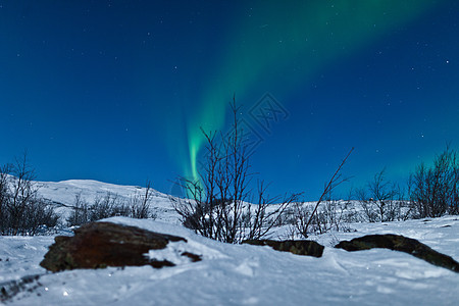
### So how far away from us is the rock at pixel (107, 247) in this picture?
A: 6.29 m
B: 2.16 m
C: 1.27 m
D: 3.69 m
B

### length the rock at pixel (107, 247) please
A: 2.50 m
B: 1.20 m
B

